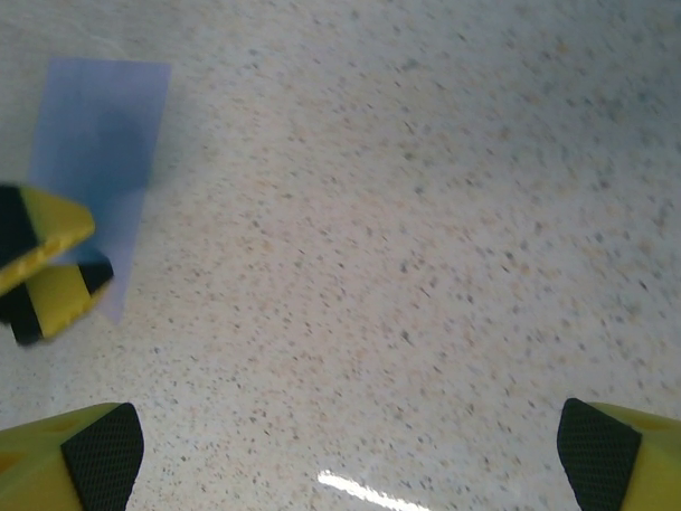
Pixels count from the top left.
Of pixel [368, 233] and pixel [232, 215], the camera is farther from pixel [232, 215].
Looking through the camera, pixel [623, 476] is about 7.1 centimetres away.
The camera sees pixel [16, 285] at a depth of 31.2 centimetres.
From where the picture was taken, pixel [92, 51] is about 37.2 centimetres away.
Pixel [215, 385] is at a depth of 27.0 centimetres.
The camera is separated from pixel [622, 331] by 15.8 centimetres.
